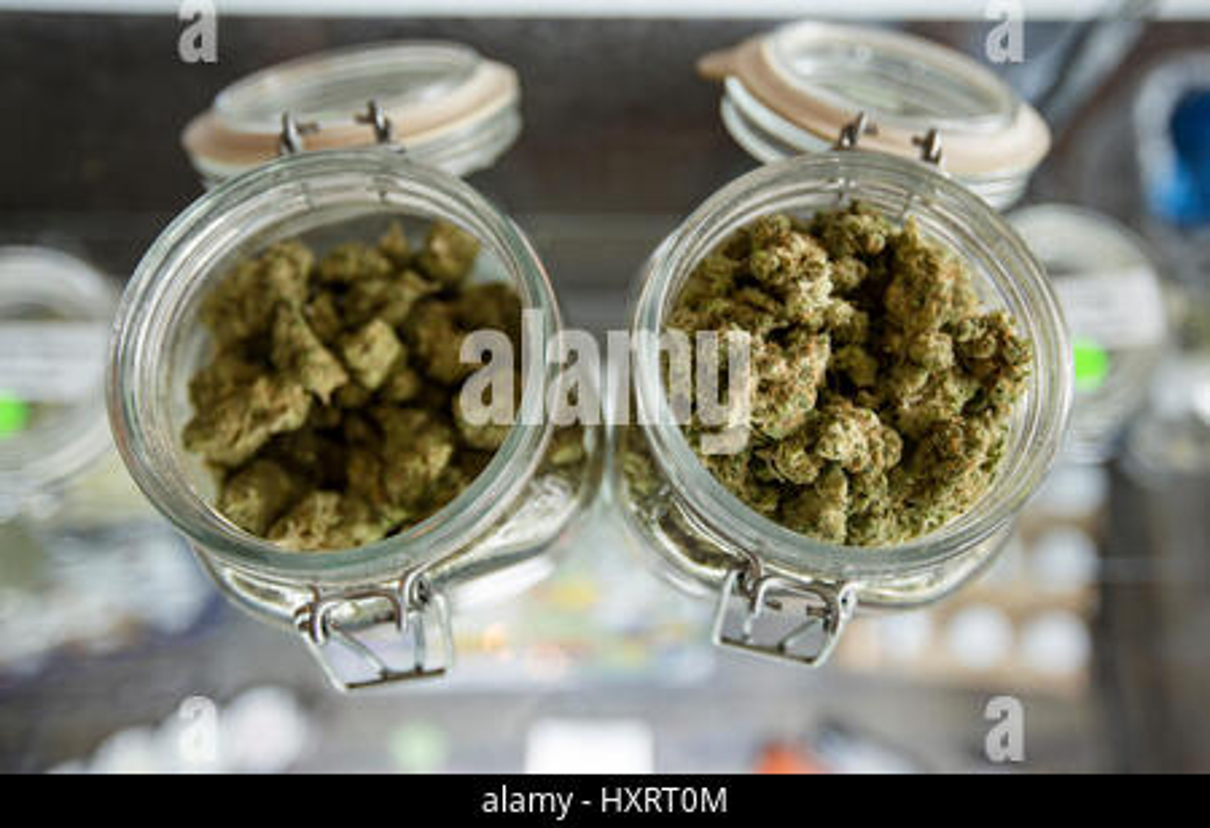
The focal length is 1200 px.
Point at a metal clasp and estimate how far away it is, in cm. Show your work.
Position in the image: (372, 619)
Edges: (305, 638), (450, 630)
Size in pixels = sqrt((450 - 305)^2 + (638 - 630)^2) = 145 px
Real size: about 3.4 cm
Depth = focal length * real size / size in pixels = 1200 * 3.4 / 145 = 28.1 cm
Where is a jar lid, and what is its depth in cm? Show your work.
Position in the image: (885, 90)
Edges: (700, 63), (1050, 138)
Size in pixels = sqrt((1050 - 700)^2 + (138 - 63)^2) = 358 px
Real size: about 9.2 cm
Depth = focal length * real size / size in pixels = 1200 * 9.2 / 358 = 30.8 cm
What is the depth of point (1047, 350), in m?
0.270
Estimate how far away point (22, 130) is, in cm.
41.2
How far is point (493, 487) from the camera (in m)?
0.249
